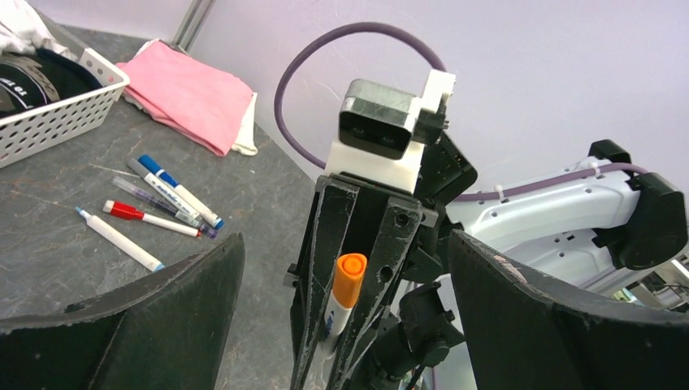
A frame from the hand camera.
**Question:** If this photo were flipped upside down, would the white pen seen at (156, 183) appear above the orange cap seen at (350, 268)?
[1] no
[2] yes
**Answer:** 1

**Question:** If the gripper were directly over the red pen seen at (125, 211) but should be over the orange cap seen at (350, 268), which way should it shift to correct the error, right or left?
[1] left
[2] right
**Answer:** 2

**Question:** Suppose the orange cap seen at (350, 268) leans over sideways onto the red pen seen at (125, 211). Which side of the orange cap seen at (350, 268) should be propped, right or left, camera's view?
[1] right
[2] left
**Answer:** 2

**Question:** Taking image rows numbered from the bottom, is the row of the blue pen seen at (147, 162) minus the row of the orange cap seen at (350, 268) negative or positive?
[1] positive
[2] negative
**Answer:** 1

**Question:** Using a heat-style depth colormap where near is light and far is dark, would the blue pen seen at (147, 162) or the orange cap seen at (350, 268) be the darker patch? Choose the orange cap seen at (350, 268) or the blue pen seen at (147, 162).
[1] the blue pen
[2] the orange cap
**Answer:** 1

